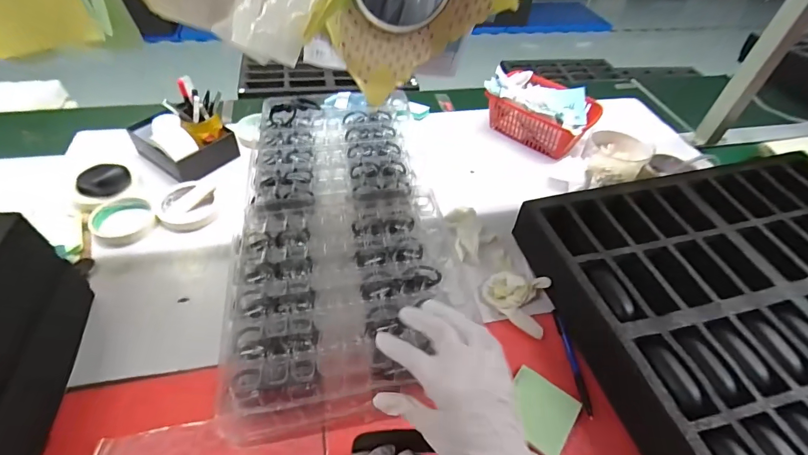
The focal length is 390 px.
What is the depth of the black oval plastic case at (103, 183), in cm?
62.3
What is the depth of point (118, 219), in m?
0.59
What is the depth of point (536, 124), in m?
0.78
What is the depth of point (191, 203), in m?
0.63
